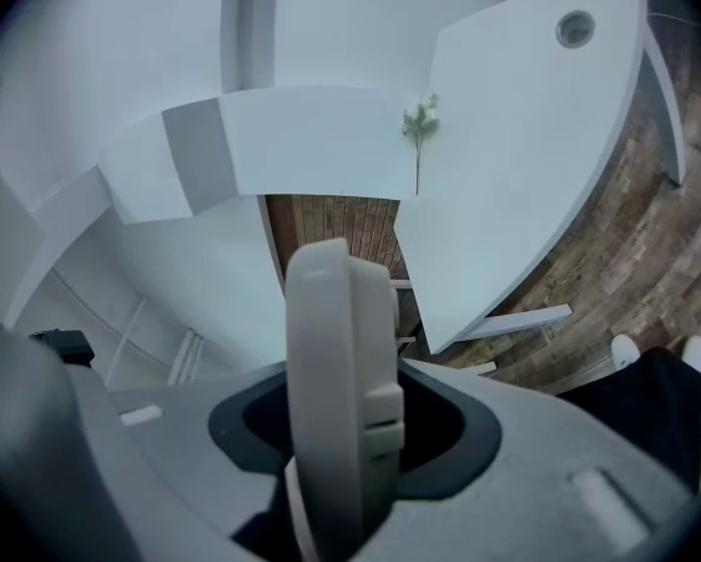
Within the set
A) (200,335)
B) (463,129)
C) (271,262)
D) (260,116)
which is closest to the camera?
(463,129)

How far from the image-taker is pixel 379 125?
1.716 feet

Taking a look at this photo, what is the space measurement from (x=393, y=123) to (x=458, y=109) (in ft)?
0.84

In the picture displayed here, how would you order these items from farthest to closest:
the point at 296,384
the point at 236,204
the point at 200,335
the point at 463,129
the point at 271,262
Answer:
the point at 200,335, the point at 271,262, the point at 236,204, the point at 463,129, the point at 296,384

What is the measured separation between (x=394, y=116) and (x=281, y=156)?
1.444 ft

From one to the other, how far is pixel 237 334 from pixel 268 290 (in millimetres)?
1038

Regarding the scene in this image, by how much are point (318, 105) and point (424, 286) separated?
2.292ft

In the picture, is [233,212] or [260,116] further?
[233,212]

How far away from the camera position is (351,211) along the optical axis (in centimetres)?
99.1

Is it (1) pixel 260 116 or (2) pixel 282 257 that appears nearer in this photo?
(1) pixel 260 116

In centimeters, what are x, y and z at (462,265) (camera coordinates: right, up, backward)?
(26.0, 3.4, -39.6)

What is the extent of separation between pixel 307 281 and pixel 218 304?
6.056 feet

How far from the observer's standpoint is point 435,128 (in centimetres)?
42.2

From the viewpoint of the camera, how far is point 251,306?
1.49 metres

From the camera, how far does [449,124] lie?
0.37 metres

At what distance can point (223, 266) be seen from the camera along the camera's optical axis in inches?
45.13

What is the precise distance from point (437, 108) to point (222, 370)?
14.168 feet

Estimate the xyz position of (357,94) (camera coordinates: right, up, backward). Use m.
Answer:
(0.014, 0.604, -0.450)

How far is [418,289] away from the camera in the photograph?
0.60 metres

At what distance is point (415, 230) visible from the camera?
62.8cm

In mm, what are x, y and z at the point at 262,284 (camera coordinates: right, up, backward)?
(-620, -27, -1271)

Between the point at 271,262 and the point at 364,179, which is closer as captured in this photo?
the point at 364,179

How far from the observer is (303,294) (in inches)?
2.50
